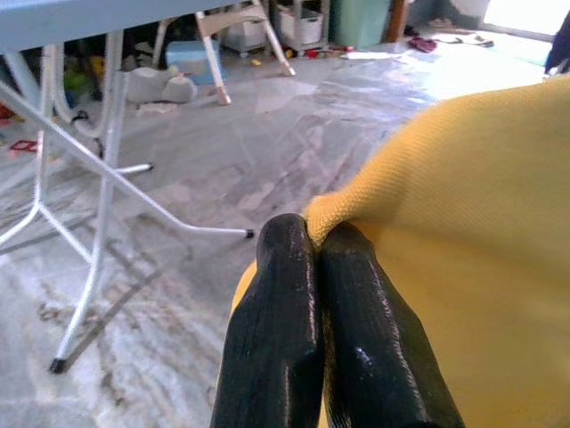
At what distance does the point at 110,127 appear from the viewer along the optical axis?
0.75 metres

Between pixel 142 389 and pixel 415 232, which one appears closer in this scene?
pixel 415 232

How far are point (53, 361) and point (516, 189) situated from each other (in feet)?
3.18

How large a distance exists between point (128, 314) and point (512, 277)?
0.97 m

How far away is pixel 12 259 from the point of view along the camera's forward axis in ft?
3.37

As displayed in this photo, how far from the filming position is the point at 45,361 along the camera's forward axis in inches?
32.19

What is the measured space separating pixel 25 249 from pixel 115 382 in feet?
1.78

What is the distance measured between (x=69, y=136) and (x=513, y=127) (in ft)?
2.46

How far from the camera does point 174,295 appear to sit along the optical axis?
0.96 meters

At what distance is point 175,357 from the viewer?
839 millimetres

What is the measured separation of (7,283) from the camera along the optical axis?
0.96 m

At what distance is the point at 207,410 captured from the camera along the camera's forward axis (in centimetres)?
75.7

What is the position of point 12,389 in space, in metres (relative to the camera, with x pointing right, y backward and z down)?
(-0.591, -0.774, 0.374)

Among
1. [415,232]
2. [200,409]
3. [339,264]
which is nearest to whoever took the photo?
[339,264]

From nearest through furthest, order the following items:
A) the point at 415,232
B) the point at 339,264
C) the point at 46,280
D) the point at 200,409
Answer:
the point at 339,264 < the point at 415,232 < the point at 200,409 < the point at 46,280

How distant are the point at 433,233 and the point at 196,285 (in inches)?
37.69

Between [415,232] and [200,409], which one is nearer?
[415,232]

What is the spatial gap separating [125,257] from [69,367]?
32.5 centimetres

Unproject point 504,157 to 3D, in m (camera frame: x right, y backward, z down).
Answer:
(0.053, -0.090, -0.014)

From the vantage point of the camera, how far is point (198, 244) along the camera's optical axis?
109.6 centimetres

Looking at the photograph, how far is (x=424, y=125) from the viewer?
0.09 metres

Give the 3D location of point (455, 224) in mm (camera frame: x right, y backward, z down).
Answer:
(43, -94, 3)

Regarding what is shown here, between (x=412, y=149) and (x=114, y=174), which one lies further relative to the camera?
(x=114, y=174)
